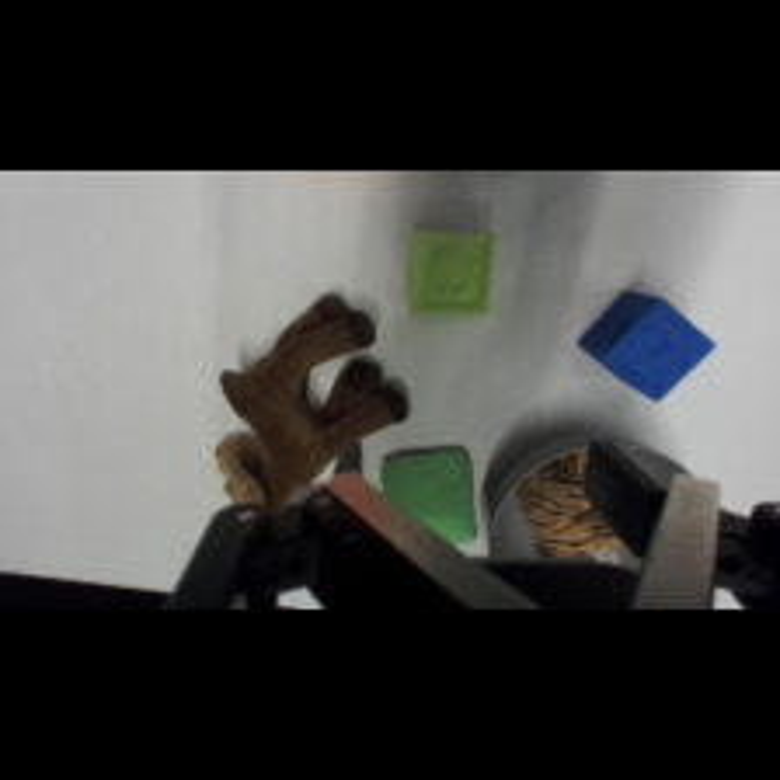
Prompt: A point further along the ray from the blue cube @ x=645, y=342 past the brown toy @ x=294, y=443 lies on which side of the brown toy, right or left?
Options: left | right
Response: left

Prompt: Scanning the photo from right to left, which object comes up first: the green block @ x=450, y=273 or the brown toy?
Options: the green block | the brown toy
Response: the green block

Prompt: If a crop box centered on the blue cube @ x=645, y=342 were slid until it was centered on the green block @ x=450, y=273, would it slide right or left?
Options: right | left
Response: left

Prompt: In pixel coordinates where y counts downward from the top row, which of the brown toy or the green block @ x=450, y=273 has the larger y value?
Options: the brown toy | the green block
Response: the brown toy

